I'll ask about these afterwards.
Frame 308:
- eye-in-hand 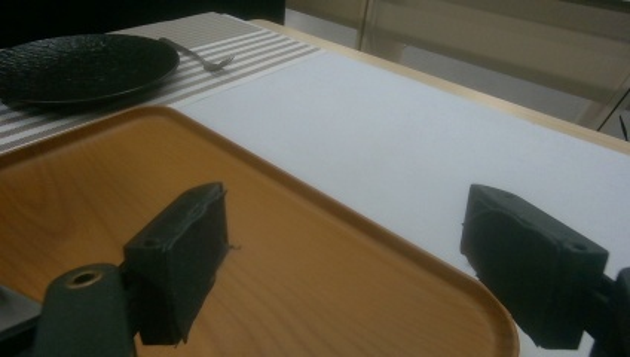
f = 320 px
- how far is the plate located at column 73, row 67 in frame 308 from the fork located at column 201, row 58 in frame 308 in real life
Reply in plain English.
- That's roughly 15.2 cm.
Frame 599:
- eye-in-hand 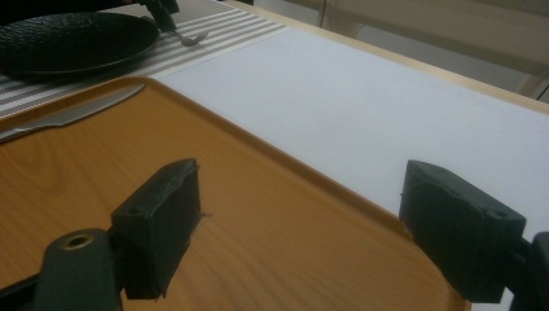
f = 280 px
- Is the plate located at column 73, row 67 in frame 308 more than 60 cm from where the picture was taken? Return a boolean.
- False
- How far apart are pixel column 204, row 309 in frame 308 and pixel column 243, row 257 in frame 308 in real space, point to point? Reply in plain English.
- approx 4.1 cm
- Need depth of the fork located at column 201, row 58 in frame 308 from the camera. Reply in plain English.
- The camera is 45.0 cm from the fork located at column 201, row 58 in frame 308.
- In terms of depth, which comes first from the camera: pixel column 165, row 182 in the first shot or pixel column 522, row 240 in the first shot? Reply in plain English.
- Pixel column 522, row 240 in the first shot is in front.
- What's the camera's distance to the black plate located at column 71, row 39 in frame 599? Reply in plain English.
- The black plate located at column 71, row 39 in frame 599 sits about 39.1 cm away.
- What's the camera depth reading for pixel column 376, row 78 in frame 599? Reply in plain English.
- Depth: 39.5 cm.
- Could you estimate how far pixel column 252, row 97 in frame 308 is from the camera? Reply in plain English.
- That's 39.0 cm.
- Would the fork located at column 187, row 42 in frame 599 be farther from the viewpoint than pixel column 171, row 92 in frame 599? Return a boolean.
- True
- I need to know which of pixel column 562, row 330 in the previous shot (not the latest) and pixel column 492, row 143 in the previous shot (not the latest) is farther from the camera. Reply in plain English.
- Pixel column 492, row 143 in the previous shot (not the latest), I'd say.
